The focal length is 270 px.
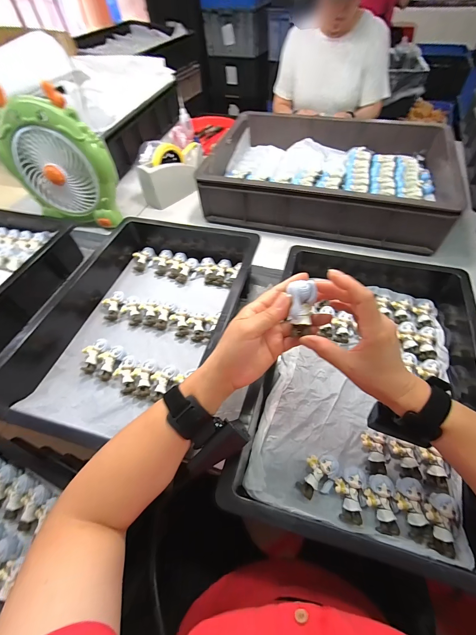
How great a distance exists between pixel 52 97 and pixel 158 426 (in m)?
0.624

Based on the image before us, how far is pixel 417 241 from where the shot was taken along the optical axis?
0.546 metres

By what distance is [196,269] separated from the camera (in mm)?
577

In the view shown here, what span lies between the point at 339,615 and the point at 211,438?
0.182 m

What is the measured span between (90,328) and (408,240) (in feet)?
2.148

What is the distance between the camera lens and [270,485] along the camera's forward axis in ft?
1.112

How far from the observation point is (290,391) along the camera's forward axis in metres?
0.415

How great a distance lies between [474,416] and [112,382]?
478 mm

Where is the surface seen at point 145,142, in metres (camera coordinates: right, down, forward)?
(-0.282, -0.533, 0.883)

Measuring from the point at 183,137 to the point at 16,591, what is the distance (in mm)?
1003

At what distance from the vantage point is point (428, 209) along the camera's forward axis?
0.504 metres

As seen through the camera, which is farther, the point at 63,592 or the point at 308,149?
the point at 308,149

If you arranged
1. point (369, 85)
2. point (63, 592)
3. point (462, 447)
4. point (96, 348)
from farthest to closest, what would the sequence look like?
point (369, 85) → point (96, 348) → point (462, 447) → point (63, 592)

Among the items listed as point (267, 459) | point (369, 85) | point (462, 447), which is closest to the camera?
point (462, 447)

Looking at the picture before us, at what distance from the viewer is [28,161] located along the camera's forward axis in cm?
62.1

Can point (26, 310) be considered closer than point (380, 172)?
Yes

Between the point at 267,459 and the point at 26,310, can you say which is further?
the point at 26,310

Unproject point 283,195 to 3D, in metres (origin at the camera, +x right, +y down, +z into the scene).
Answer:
(0.102, -0.261, 0.599)

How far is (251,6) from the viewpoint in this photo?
4.951 ft

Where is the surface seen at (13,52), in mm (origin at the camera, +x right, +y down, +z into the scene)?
(-637, -749, 851)

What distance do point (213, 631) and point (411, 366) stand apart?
39.8cm

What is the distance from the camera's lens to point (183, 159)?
75.2cm

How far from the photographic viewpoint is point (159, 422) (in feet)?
0.854
